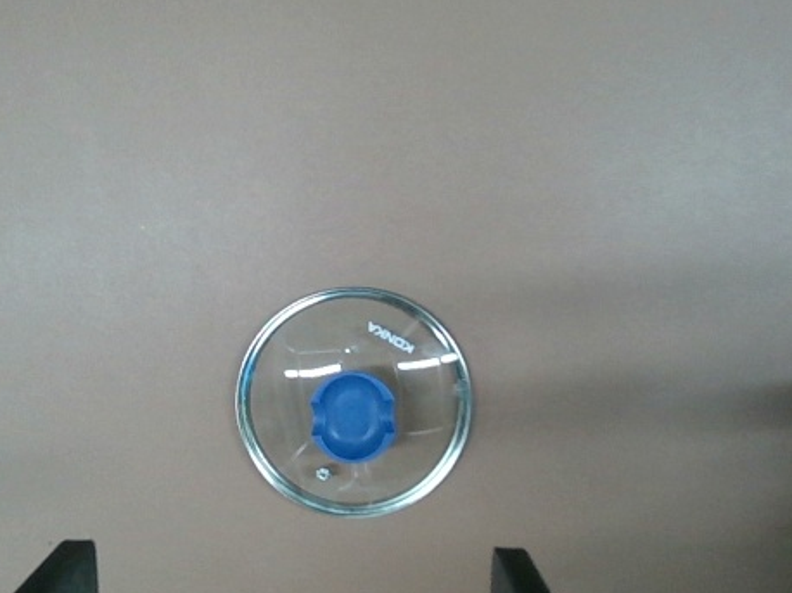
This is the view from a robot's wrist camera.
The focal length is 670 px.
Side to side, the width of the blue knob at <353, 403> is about 53 mm.
